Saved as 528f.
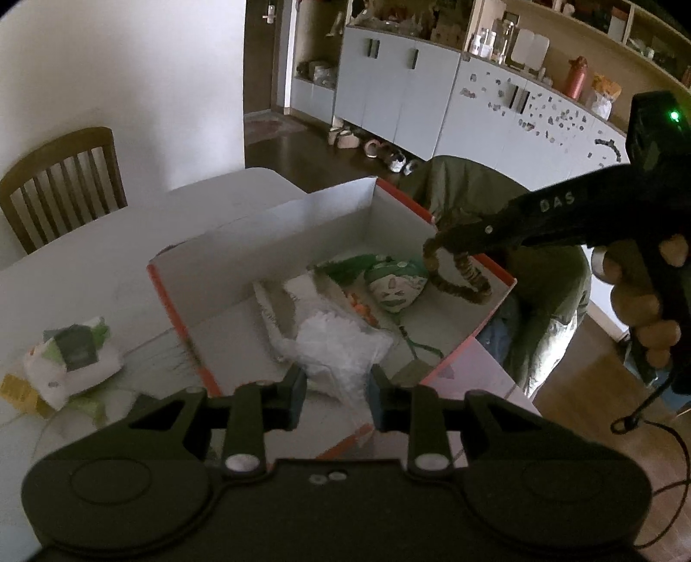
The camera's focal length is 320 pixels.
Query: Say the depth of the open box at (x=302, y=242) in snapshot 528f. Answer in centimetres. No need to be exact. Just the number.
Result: 38
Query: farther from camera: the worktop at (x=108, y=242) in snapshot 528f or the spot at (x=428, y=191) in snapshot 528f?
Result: spot at (x=428, y=191) in snapshot 528f
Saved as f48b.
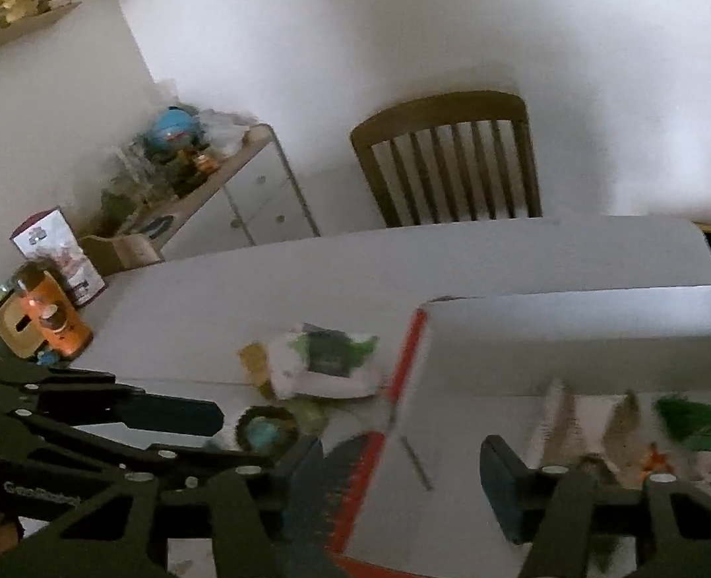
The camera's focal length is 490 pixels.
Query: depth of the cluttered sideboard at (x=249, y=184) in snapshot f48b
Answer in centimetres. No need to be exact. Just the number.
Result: 140
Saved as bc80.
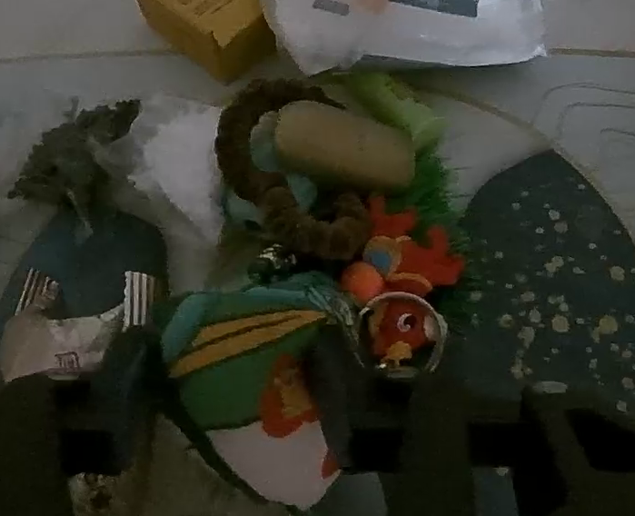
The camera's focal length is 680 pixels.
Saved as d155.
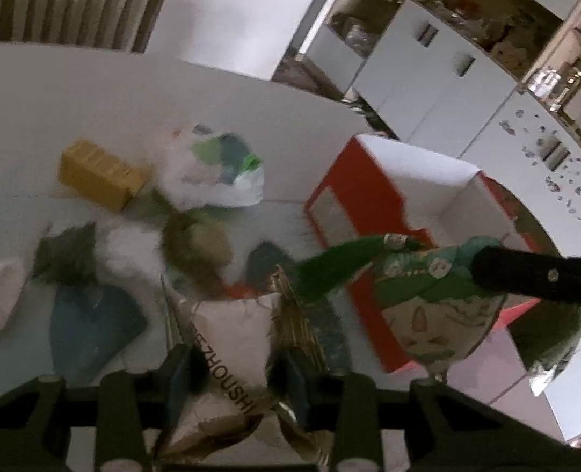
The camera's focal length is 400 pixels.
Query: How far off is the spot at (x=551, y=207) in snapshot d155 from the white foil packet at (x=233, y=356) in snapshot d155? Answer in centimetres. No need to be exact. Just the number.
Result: 205
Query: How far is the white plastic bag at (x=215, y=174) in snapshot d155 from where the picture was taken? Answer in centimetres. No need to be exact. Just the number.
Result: 33
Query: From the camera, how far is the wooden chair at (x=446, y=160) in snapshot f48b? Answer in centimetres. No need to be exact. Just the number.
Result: 132
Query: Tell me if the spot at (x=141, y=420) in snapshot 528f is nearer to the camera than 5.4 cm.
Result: No
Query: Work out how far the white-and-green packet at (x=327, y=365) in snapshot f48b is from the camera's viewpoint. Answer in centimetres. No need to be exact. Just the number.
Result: 48
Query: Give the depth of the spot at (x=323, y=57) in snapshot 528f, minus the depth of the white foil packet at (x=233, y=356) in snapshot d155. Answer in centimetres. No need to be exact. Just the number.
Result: 215
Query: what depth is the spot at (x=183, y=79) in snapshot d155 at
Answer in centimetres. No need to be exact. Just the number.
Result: 53
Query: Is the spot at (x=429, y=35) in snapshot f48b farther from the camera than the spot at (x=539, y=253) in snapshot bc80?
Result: Yes
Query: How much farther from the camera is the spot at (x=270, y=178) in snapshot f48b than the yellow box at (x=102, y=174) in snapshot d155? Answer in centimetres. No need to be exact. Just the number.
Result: 120
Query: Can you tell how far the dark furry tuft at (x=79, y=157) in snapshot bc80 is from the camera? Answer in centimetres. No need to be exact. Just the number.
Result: 25
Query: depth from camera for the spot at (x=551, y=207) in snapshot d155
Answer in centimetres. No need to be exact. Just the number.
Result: 169
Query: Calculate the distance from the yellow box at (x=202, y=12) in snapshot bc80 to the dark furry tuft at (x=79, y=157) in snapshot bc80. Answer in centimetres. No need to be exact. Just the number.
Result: 8
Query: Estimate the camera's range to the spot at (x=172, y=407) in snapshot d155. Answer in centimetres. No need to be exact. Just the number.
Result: 10
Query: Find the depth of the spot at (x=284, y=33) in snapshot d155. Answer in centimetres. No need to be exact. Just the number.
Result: 151
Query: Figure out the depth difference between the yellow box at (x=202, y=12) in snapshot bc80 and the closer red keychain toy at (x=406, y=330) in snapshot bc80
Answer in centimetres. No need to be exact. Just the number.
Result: 6
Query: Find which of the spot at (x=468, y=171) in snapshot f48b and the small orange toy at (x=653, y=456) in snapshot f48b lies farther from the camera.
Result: spot at (x=468, y=171) in snapshot f48b
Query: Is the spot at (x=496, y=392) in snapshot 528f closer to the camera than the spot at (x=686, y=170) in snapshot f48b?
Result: Yes
